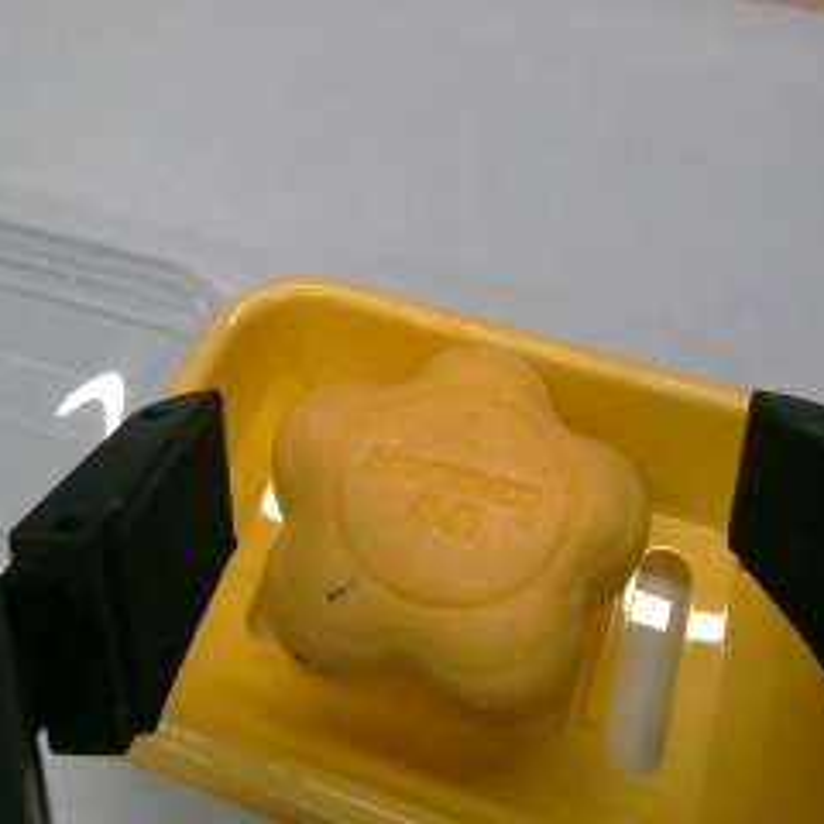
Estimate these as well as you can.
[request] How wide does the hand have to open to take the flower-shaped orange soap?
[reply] about 5.9 cm
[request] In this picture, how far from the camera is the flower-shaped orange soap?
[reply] about 11.2 cm
